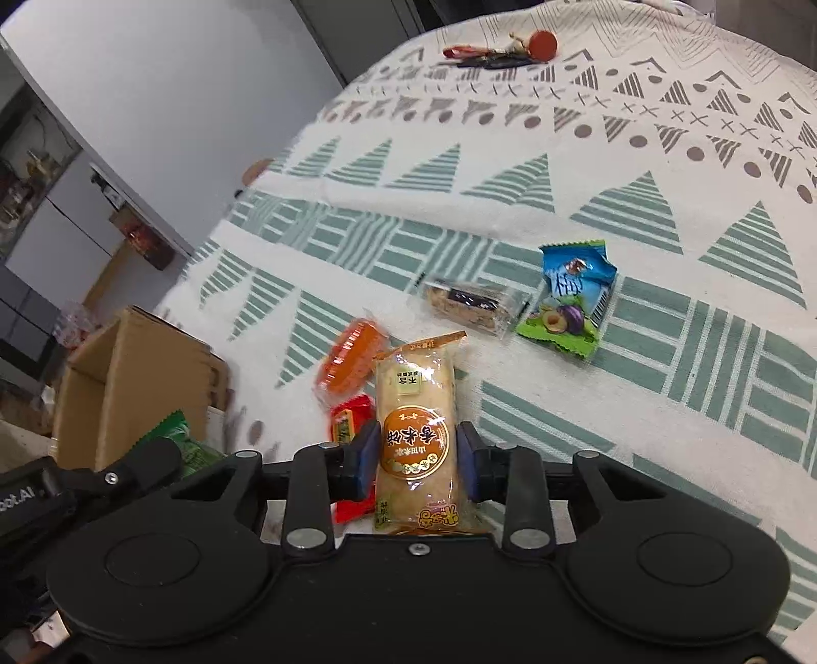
| the red snack at (x=347, y=416) z-depth | 19.5 cm |
| the orange snack at (x=347, y=365) grip opening | 2.5 cm |
| camera range to the box at (x=137, y=370) | 18.3 cm |
| nearer to lens (the blue-green packet at (x=577, y=270) / the orange snack at (x=347, y=365)) | the blue-green packet |
